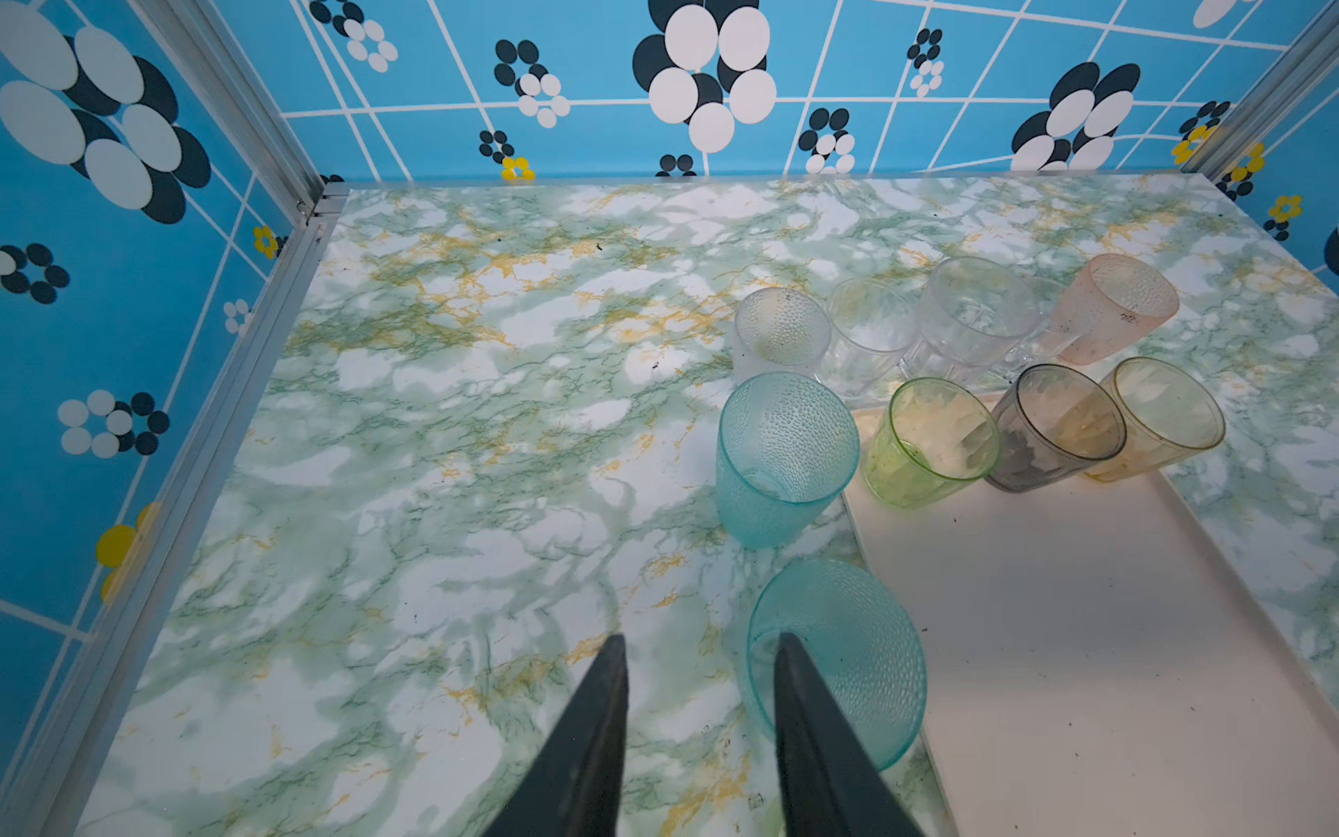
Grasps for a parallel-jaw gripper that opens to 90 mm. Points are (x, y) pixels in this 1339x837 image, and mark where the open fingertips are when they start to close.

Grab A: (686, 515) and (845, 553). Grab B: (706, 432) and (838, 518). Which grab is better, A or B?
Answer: B

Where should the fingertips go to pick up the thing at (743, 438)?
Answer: [[711, 425], [848, 495]]

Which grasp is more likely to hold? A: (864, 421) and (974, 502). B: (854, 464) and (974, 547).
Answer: A

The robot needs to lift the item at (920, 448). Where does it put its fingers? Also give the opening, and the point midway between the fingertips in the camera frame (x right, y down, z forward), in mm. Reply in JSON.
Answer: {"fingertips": [[873, 402], [979, 497]], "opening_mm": 90, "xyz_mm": [160, 40, 335]}

